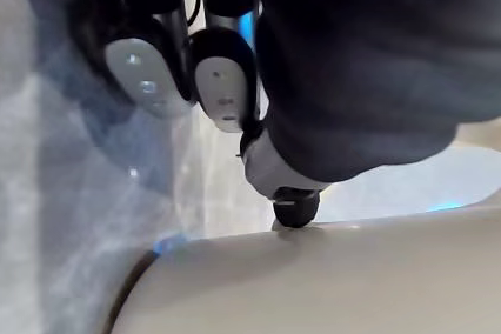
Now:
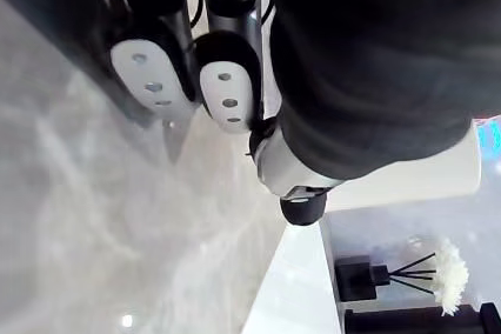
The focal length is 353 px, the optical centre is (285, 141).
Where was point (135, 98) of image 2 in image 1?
moved
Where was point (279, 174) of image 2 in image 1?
moved
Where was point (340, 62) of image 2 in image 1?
on the gripper
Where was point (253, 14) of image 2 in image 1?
on the gripper
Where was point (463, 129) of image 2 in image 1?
on the gripper
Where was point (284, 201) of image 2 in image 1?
on the gripper
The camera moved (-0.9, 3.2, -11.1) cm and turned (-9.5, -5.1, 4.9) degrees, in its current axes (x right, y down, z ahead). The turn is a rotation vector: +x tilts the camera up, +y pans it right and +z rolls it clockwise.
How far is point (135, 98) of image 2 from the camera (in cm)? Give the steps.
In image 1: it moved, so can't triangulate
Estimated depth ≈ 10.7 cm
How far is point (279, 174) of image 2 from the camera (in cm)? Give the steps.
In image 1: it moved, so can't triangulate
Estimated depth ≈ 9.8 cm
